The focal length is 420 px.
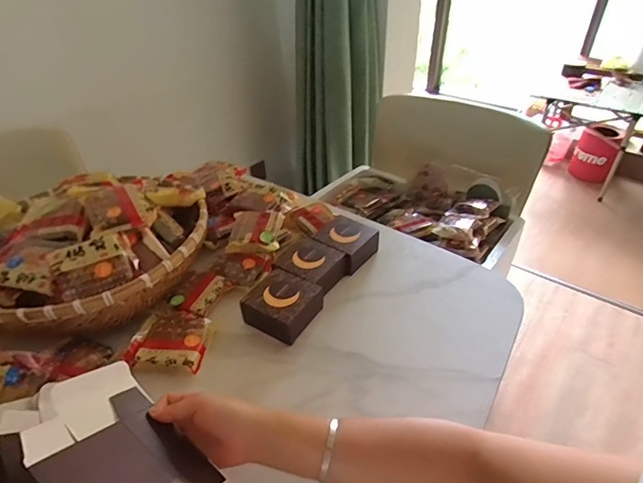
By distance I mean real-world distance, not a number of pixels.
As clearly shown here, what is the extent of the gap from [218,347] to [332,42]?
3.744 ft

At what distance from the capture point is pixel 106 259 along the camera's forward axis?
0.557m

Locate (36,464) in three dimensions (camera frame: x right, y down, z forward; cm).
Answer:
(-23.5, 18.4, 35.2)

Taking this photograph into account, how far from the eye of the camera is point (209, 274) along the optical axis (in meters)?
0.664

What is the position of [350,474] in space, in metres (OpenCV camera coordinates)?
(0.028, 0.224, 0.398)

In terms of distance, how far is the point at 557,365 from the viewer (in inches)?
52.39

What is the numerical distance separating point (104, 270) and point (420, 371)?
1.413 feet

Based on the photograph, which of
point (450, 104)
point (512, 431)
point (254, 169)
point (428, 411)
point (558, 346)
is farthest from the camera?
point (254, 169)

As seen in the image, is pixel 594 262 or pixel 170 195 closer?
pixel 170 195

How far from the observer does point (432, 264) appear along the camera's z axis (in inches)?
27.92

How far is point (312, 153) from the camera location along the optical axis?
1.645 m

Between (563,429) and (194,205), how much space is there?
3.972 feet

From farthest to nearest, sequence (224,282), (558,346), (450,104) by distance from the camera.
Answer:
(558,346) > (450,104) > (224,282)

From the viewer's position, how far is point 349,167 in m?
1.548

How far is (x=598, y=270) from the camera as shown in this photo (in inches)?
69.26

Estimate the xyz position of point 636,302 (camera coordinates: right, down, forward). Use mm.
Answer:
(1328, 258, 1722)

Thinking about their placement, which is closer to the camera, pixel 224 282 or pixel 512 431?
pixel 224 282

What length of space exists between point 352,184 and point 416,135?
0.781 ft

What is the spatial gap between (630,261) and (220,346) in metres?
1.850

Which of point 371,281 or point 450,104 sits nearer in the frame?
point 371,281

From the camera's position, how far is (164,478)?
39.2 centimetres

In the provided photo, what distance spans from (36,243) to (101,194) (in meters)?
0.104

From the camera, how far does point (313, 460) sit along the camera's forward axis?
0.411m
